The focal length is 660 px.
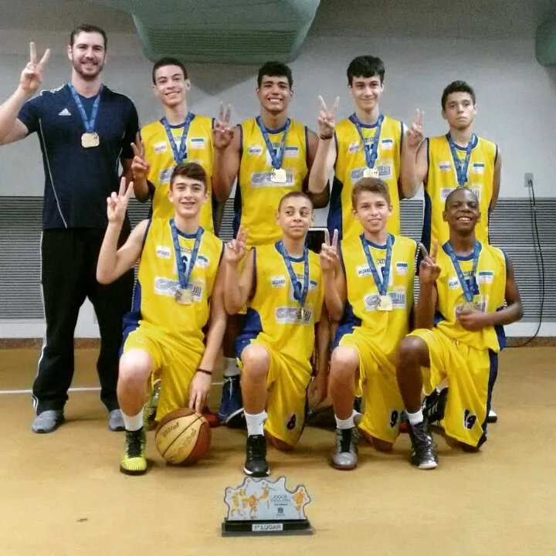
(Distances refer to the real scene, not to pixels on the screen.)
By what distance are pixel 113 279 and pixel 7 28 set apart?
3833 millimetres

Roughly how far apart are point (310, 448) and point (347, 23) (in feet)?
14.2

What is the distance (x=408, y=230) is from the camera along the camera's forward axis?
20.6 feet

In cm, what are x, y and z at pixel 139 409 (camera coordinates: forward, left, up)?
(296, 62, -59)

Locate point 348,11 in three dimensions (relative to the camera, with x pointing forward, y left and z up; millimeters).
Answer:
(6172, -659, 2481)

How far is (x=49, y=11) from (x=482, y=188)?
4175mm

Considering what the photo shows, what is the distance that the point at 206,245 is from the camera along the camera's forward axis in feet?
11.0

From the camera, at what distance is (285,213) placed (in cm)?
327

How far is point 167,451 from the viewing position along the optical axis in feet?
9.77

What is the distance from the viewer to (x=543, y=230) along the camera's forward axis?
6402 mm

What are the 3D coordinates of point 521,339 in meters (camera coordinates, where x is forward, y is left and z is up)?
(6.40, -2.36, -0.59)

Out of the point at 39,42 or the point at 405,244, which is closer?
the point at 405,244

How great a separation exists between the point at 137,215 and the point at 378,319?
3.34 metres

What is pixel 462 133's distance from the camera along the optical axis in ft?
13.5

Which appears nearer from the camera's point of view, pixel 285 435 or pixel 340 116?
pixel 285 435

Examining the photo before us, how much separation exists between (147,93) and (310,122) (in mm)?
1513

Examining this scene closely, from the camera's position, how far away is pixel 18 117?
3.55m

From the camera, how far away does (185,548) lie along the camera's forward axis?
7.29 ft

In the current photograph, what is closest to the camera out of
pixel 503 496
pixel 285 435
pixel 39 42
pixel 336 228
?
pixel 503 496

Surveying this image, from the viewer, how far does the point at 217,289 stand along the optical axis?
130 inches

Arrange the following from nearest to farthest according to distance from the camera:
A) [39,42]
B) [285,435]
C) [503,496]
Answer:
[503,496] → [285,435] → [39,42]

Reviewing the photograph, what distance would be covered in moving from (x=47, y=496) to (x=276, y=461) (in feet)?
3.41

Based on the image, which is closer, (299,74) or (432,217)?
(432,217)
